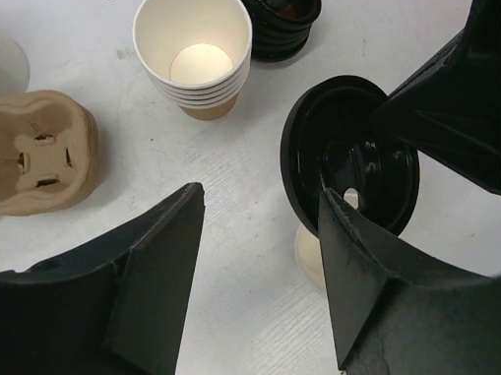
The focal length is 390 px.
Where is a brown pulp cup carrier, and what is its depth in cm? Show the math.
Position in the image: (29, 146)
Endpoints: (24, 94), (31, 213)
Size in the image = √((31 − 24)² + (213 − 94)²) = 119 px
Real size ≈ 10.6 cm
Depth = focal length × real size ÷ size in the image = 390 × 10.6 ÷ 119 = 34.7 cm
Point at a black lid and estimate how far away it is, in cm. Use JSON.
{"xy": [332, 151], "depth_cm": 21.3}
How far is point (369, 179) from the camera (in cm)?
22.1
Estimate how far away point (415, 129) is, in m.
0.193
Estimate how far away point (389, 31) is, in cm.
46.0
